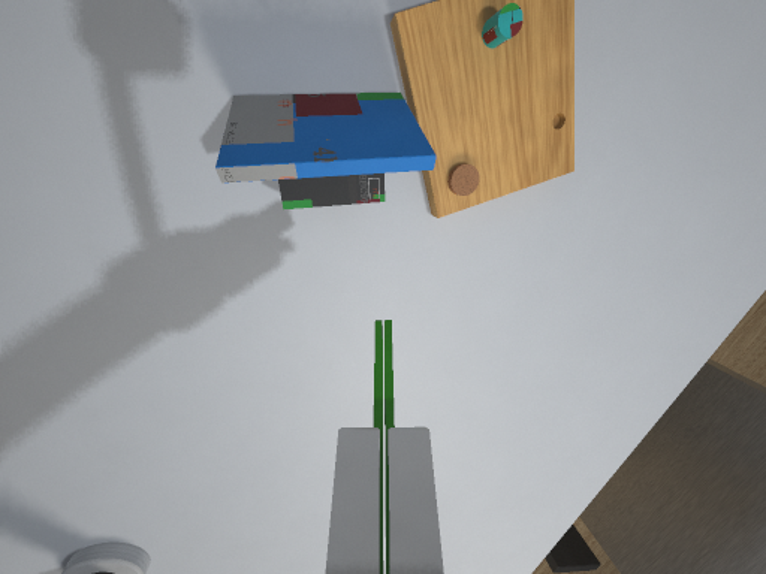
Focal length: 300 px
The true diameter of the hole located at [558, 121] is 0.5 inches.
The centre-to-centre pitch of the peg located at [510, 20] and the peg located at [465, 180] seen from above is 4.1 inches.
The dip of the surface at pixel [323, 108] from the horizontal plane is 61 deg.
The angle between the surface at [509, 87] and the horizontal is 0 deg.
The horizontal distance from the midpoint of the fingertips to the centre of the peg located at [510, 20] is 7.7 inches.
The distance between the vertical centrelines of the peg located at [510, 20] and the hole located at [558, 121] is 3.6 inches.
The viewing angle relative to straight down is 26 deg.
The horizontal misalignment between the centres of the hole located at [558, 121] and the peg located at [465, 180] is 3.9 inches.
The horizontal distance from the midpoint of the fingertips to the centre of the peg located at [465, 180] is 4.5 inches.
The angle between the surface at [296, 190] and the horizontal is 0 deg.
